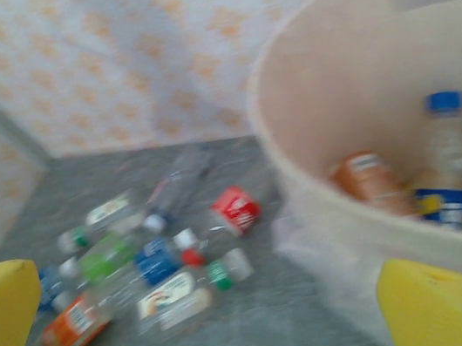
[request] Can u tell how long the bottle at column 173, row 307 is
Measure in millimetres.
[reply] about 161 mm
[request] How far back from the lens is the bin, in millimetres?
[reply] about 334 mm
[request] what is distance between the bottle at column 173, row 307 and the bin at column 343, row 76
Measure in millimetres.
[reply] about 337 mm
